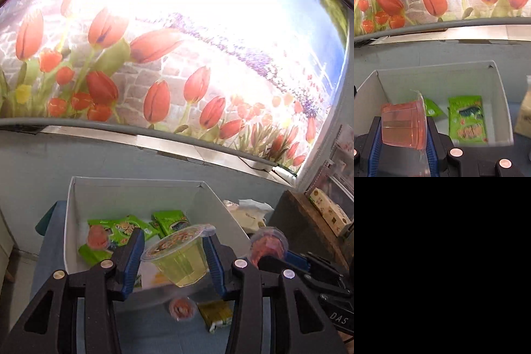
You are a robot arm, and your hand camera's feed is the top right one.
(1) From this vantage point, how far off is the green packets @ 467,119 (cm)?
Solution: 34
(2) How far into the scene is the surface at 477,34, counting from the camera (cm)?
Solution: 45
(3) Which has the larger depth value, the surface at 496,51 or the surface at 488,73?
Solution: surface at 496,51
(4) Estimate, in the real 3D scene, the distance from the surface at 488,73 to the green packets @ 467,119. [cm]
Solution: 11
